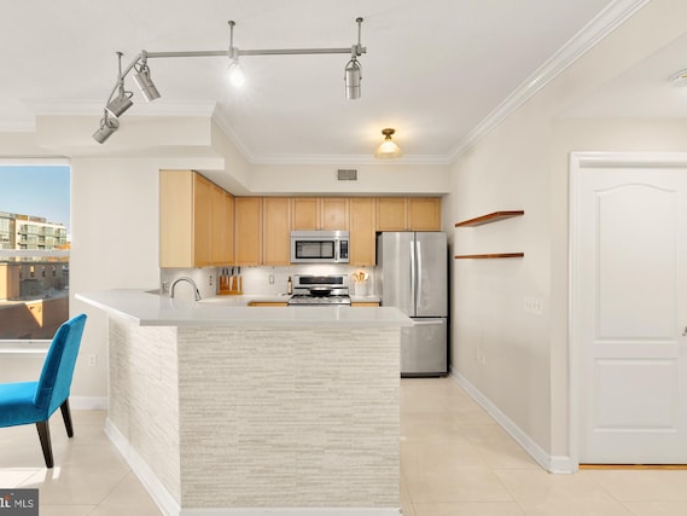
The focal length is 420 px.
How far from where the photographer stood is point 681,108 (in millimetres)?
2519

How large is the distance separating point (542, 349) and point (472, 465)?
0.90 metres

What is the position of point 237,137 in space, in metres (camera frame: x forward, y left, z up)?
(4.10, 1.05, 1.19)

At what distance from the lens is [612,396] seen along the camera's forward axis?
2.75 metres

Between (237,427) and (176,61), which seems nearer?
(237,427)

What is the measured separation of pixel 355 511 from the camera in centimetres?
209

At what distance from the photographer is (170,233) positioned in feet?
12.3

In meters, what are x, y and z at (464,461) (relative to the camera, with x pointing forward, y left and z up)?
(2.83, -0.82, -1.37)

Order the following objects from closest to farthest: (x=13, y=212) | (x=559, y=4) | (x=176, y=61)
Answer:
(x=559, y=4) → (x=176, y=61) → (x=13, y=212)

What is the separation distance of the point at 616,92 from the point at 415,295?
118 inches

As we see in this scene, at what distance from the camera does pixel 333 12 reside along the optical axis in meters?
2.06

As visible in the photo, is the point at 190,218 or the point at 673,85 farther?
the point at 190,218

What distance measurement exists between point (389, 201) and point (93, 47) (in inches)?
140

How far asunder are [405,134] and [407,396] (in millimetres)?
2592

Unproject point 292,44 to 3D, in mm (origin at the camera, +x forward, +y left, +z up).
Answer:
(2360, 287, 1211)

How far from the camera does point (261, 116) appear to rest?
356 cm

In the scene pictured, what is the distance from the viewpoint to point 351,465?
2102 mm

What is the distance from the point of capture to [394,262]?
4.90m

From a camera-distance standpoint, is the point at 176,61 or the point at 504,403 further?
the point at 504,403

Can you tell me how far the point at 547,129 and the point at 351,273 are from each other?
322 cm

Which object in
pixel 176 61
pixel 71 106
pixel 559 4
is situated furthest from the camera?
pixel 71 106

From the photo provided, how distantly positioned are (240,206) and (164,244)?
5.41 feet

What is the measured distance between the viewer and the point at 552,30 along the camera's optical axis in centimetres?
223
